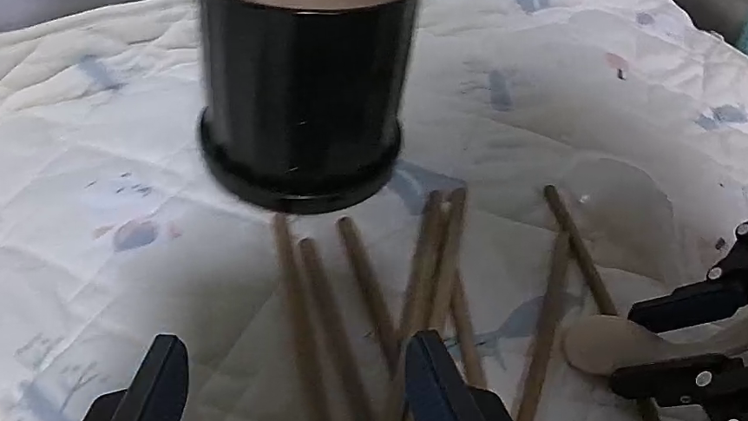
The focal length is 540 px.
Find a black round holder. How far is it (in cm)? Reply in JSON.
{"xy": [305, 65], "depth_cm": 21.2}
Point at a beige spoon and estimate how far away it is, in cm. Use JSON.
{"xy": [600, 344], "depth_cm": 21.5}
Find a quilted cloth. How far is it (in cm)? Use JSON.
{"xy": [7, 210], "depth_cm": 26.2}
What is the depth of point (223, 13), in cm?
20.9
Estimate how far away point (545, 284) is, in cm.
24.2
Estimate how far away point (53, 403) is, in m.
0.19
